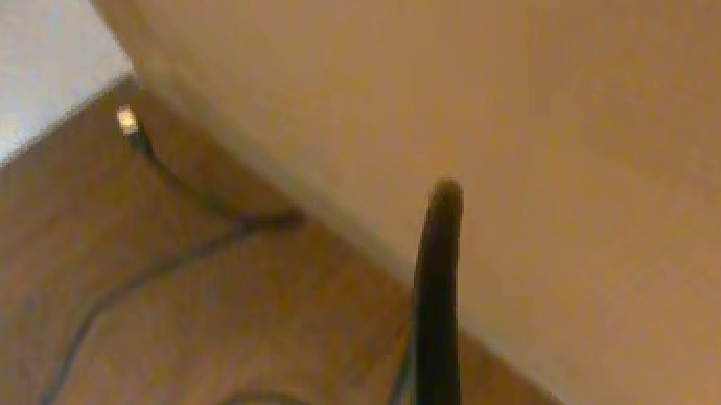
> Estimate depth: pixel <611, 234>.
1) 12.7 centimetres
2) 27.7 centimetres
2) 27.7 centimetres
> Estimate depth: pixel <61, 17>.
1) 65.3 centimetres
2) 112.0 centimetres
1) 65.3 centimetres
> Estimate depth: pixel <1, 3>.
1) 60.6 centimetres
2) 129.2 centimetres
1) 60.6 centimetres
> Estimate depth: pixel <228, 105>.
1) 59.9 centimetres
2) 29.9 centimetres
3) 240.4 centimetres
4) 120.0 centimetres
1) 59.9 centimetres
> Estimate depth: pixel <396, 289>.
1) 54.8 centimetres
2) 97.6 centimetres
1) 54.8 centimetres
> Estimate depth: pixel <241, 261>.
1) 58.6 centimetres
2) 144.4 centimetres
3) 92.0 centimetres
1) 58.6 centimetres
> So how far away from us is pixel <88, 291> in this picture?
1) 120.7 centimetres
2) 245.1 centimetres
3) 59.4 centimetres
3) 59.4 centimetres
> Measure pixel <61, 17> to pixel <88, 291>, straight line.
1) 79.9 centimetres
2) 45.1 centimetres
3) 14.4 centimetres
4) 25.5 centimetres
4) 25.5 centimetres
